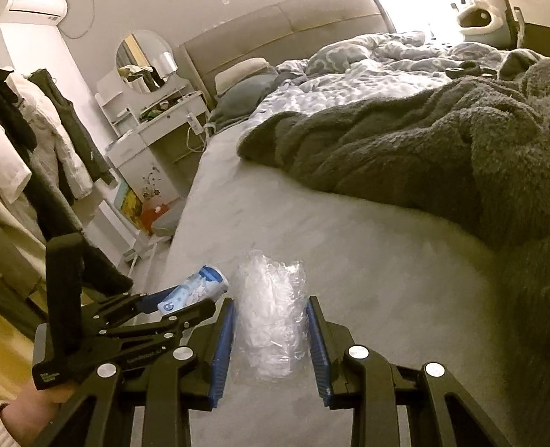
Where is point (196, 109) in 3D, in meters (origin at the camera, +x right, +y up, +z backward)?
(-0.494, 0.731, -1.502)

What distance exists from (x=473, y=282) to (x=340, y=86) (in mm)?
897

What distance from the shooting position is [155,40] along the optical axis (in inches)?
55.20

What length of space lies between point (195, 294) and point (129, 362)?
10.6 cm

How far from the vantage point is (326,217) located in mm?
339

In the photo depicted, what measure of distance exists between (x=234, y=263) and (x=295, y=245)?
89mm

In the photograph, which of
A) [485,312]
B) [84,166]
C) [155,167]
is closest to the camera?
[485,312]

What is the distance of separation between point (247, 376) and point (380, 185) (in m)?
0.262

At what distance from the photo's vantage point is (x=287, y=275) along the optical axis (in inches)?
4.89

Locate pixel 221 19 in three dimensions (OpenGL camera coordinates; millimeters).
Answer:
(-374, 1477, -1417)

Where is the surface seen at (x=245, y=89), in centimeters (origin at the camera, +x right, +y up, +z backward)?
(-14.2, 67.2, -117.3)

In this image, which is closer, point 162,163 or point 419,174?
point 419,174

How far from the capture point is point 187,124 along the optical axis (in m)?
1.640

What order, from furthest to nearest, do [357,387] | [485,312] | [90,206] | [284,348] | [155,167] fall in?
[155,167], [90,206], [485,312], [284,348], [357,387]

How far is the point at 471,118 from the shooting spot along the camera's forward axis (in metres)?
0.178

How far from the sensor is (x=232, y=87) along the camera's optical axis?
4.150ft

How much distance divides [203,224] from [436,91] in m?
0.484

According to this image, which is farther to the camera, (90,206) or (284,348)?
(90,206)

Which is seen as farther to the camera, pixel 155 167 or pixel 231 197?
pixel 155 167

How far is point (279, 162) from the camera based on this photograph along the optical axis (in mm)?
488

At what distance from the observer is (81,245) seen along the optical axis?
5.30 inches

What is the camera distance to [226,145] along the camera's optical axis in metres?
0.874
